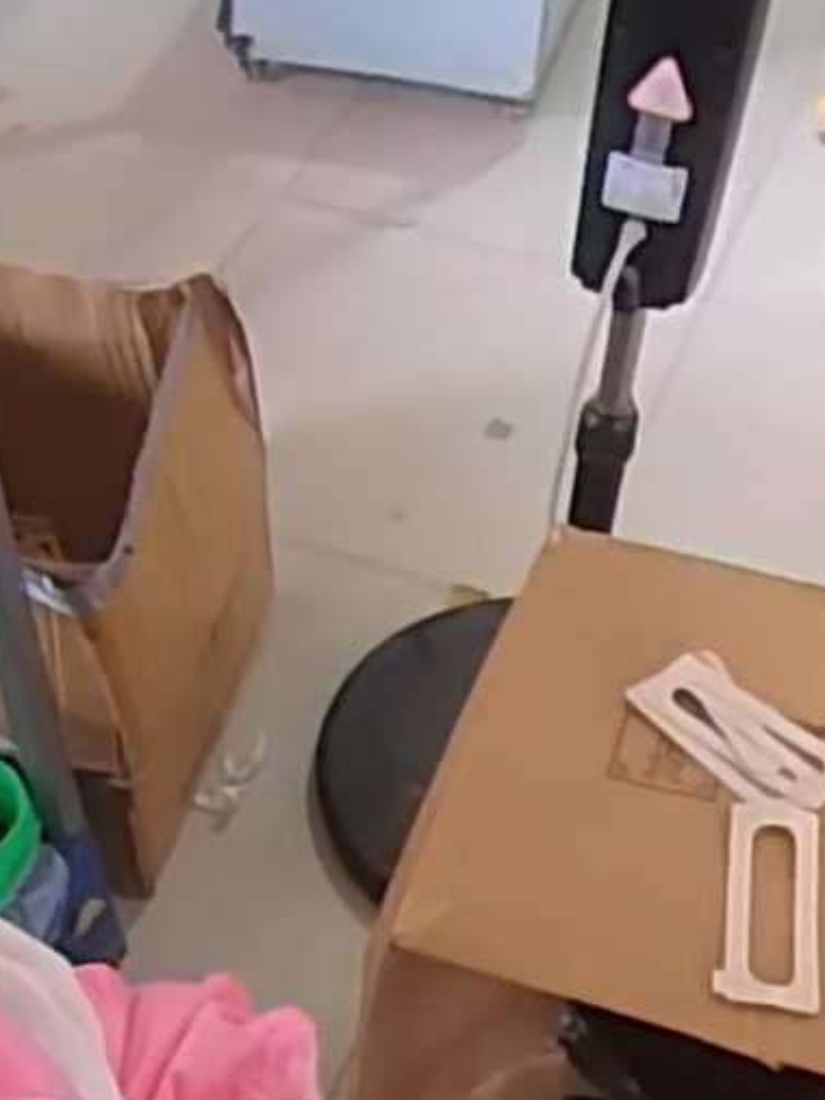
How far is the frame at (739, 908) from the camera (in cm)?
68.7
